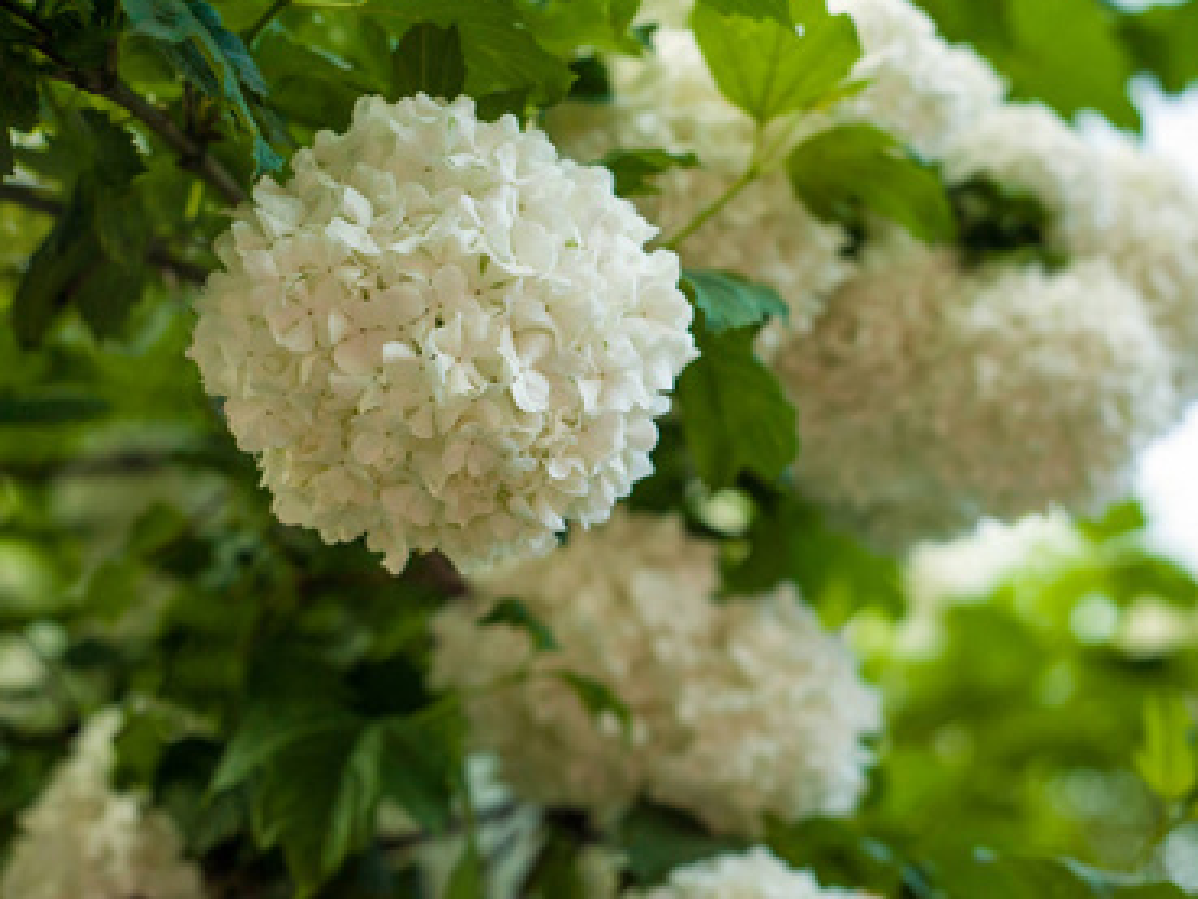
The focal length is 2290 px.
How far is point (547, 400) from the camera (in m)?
0.341
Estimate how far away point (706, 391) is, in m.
0.429
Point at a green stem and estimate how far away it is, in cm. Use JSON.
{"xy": [284, 1], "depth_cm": 36.6}
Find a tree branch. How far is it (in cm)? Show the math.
Pixel: (176, 141)
Opposite edges: (79, 86), (245, 199)
Apparent span = √((245 − 79)² + (199 − 86)²) = 201 px
True span ≈ 3.4 cm
Distance from the camera = focal length × true span / apparent span = 2290 × 3.4 / 201 = 38.7 cm
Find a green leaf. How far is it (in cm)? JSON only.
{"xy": [472, 21], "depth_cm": 37.2}
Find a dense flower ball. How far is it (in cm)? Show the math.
Pixel: (443, 335)
Opposite edges: (215, 277), (663, 400)
Apparent span = √((663 − 215)² + (400 − 277)²) = 465 px
True span ≈ 7.0 cm
Distance from the camera = focal length × true span / apparent span = 2290 × 7.0 / 465 = 34.5 cm
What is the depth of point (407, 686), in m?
0.546
